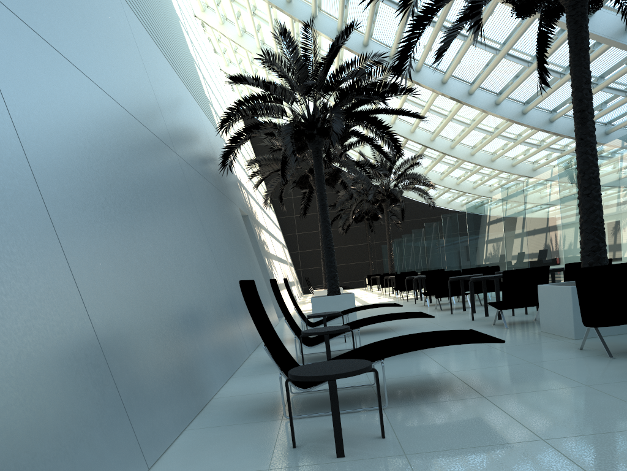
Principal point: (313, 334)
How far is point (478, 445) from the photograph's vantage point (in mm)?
3202

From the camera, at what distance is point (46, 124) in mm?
3709

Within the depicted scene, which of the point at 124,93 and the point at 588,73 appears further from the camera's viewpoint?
the point at 588,73

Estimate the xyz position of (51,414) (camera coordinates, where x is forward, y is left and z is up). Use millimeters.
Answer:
(2590, 1270, -387)

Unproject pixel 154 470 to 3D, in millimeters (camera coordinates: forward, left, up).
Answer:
(3436, 1023, -872)

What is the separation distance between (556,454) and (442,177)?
28.7 m

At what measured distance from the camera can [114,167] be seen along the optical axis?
16.0 ft

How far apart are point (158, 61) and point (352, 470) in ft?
29.4

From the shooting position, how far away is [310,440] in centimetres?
368

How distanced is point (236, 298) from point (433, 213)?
3015cm

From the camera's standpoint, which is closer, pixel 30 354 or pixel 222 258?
pixel 30 354

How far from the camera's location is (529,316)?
30.8 ft

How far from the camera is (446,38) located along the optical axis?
8369mm

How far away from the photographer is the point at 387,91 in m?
12.0

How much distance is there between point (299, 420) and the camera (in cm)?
425

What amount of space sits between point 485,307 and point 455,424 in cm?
685

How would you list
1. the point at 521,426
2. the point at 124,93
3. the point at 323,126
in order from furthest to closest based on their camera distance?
the point at 323,126, the point at 124,93, the point at 521,426

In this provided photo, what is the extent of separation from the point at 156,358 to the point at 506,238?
973cm

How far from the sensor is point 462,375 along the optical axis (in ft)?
17.0

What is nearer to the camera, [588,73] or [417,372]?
[417,372]

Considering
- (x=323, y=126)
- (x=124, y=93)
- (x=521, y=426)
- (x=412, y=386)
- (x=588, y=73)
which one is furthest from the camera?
(x=323, y=126)

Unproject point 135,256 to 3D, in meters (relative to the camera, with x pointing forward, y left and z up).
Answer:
(4.60, 1.54, 0.67)

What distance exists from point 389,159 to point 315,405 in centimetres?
1032
